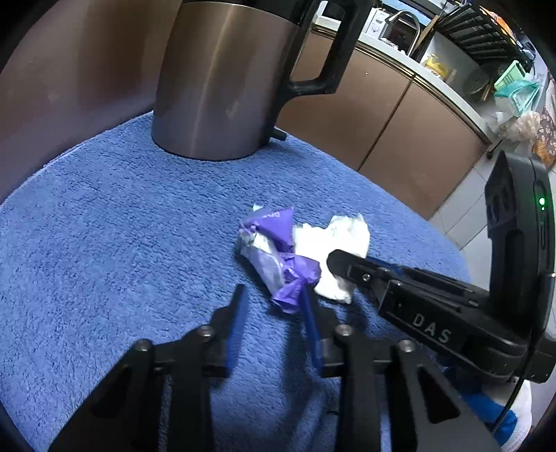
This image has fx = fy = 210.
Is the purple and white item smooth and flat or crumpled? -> Crumpled up
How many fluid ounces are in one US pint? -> 16 fluid ounces
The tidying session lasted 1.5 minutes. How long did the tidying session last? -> The tidying session lasted 1.5 minutes.
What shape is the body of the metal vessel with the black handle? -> Its body is roughly cylindrical.
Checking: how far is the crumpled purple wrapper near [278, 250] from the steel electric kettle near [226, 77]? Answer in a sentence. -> The straight-line distance between the crumpled purple wrapper near [278, 250] and the steel electric kettle near [226, 77] is 159 millimeters.
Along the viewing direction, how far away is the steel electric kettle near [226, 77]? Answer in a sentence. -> From where the picture was taken, the steel electric kettle near [226, 77] is about 150 millimeters away.
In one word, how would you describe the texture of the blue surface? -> Speckled
